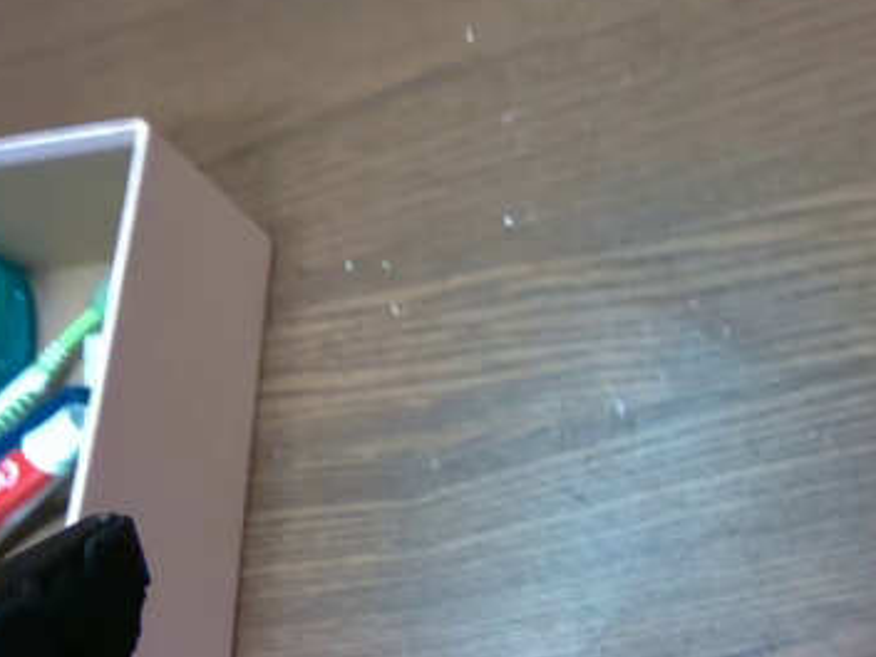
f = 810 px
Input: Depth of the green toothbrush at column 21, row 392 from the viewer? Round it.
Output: Approximately 0.36 metres.
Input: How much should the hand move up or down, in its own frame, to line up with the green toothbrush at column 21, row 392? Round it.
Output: Down by 0.13 metres.
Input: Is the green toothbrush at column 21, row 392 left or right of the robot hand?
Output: Left.
